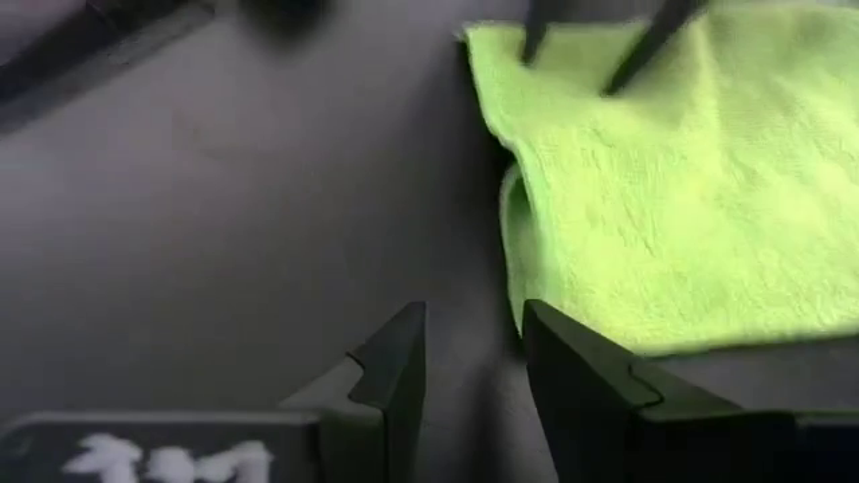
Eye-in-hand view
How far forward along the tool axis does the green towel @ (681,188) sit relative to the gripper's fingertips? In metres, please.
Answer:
Roughly 0.063 m.
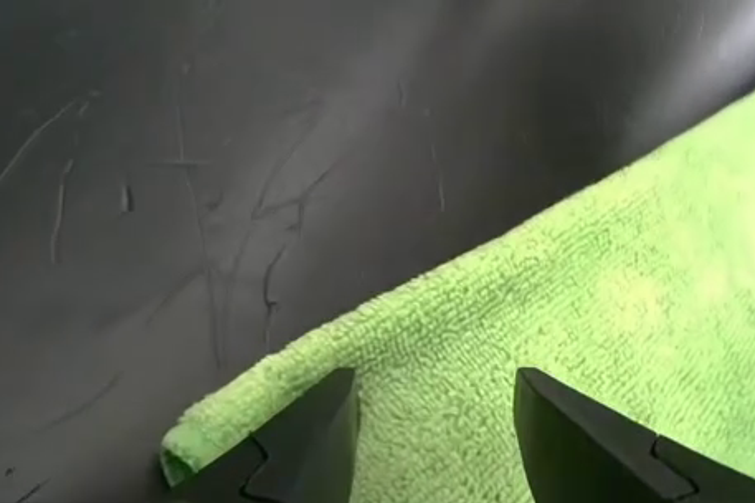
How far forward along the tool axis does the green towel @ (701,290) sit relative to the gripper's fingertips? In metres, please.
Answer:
Roughly 0.051 m.
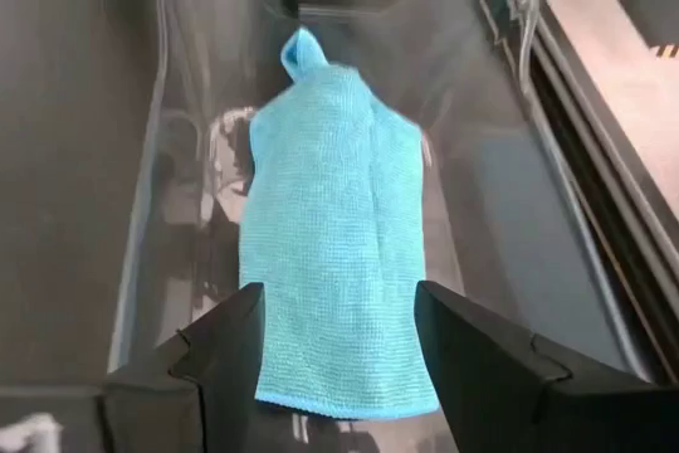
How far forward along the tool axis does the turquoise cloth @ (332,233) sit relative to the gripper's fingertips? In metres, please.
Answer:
Roughly 0.073 m.
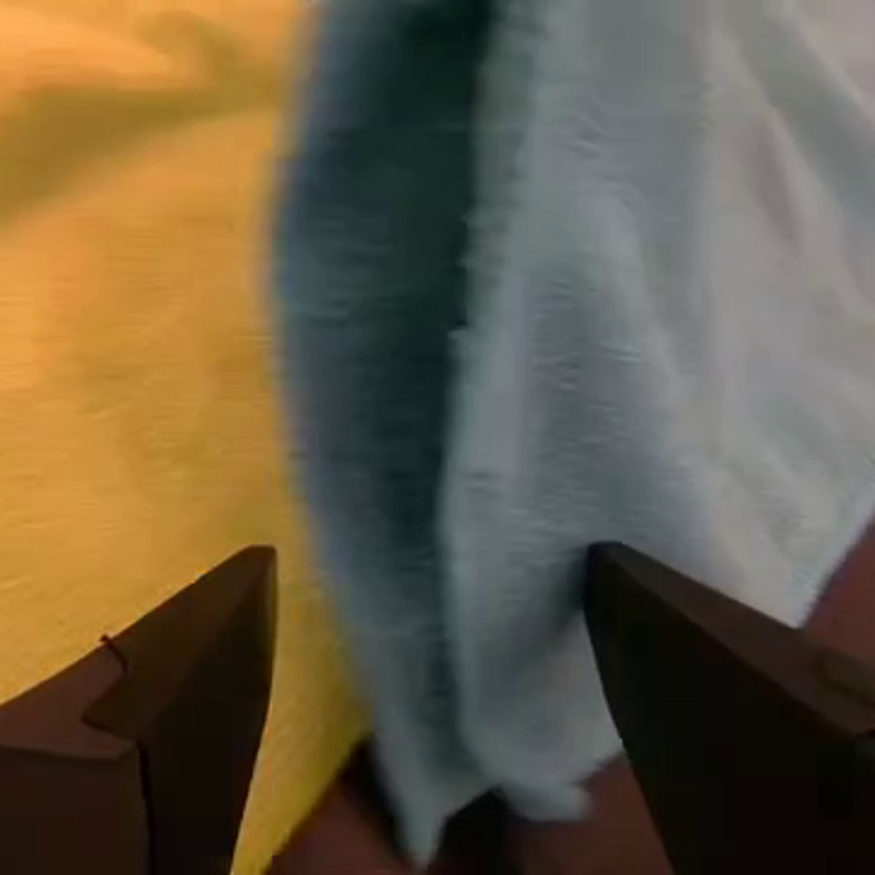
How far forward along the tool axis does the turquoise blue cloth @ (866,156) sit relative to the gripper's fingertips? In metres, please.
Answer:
Roughly 0.106 m.
